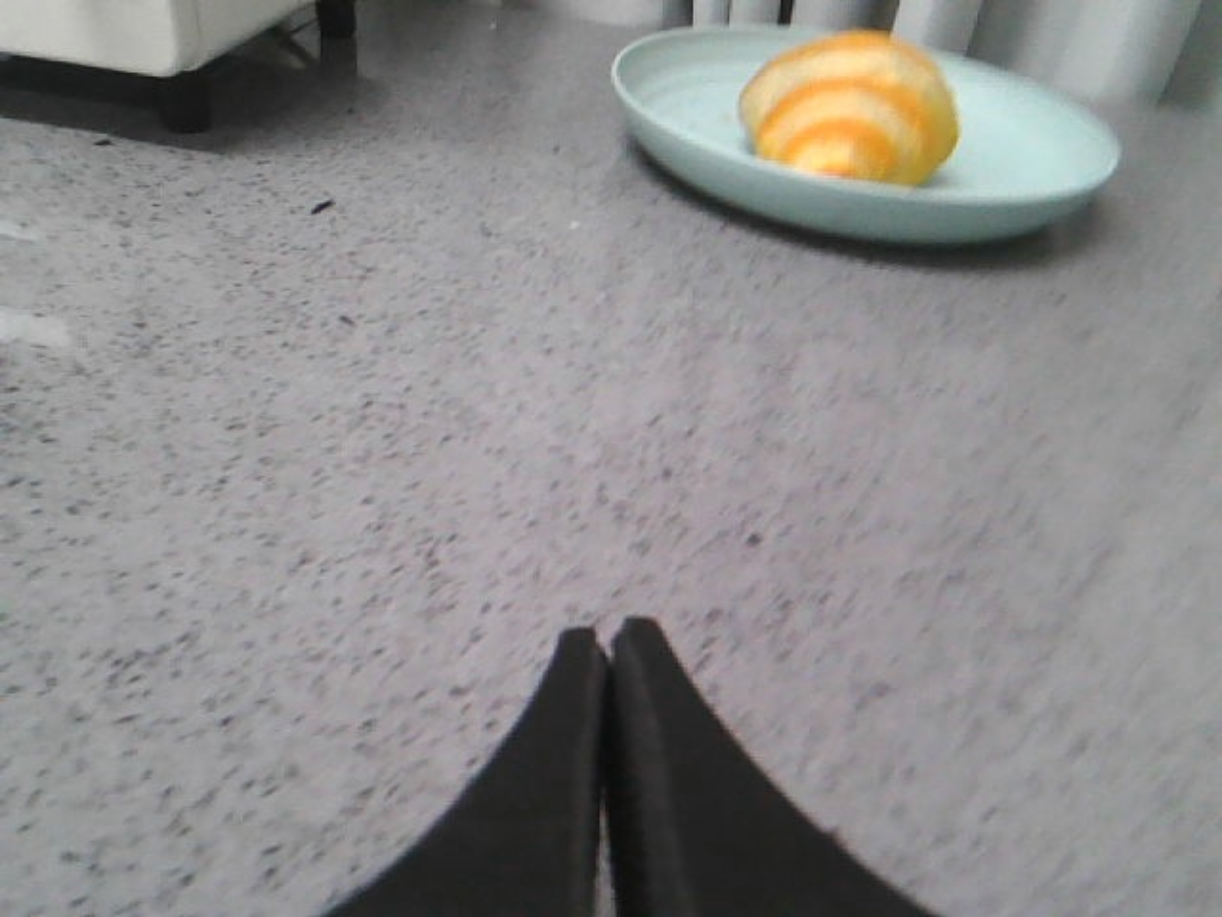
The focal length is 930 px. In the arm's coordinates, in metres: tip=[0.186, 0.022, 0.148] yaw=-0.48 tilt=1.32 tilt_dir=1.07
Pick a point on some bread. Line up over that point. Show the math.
Bread: pixel (854, 104)
Spot straight below the gripper: (605, 882)
Error right in the picture ≈ 0.089 m
Error up in the picture ≈ 0.267 m
Picture right, in the arm's axes = (cos(yaw), sin(yaw)) = (cos(-0.48), sin(-0.48)) = (0.887, -0.462)
Picture up, in the arm's axes = (-sin(yaw), cos(yaw)) = (0.462, 0.887)
Move = error right × picture right + error up × picture up = 0.089 × (0.887, -0.462) + 0.267 × (0.462, 0.887) = (0.202, 0.196) m
Target = tip + move = (0.186, 0.022) + (0.202, 0.196) = (0.388, 0.218) m
Distance to move = √(0.202² + 0.196²) = 0.281 m
Lined up before the move (within 0.02 m)? 0.281 ≥ 0.02, so no
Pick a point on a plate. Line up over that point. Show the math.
Plate: pixel (1033, 153)
Spot straight below the gripper: (605, 882)
Error right in the picture ≈ 0.185 m
Error up in the picture ≈ 0.322 m
Picture right, in the arm's axes = (cos(yaw), sin(yaw)) = (cos(-0.48), sin(-0.48)) = (0.887, -0.462)
Picture up, in the arm's axes = (-sin(yaw), cos(yaw)) = (0.462, 0.887)
Move = error right × picture right + error up × picture up = 0.185 × (0.887, -0.462) + 0.322 × (0.462, 0.887) = (0.313, 0.200) m
Target = tip + move = (0.186, 0.022) + (0.313, 0.200) = (0.499, 0.222) m
Distance to move = √(0.313² + 0.200²) = 0.371 m
Lined up before the move (within 0.02 m)? 0.371 ≥ 0.02, so no
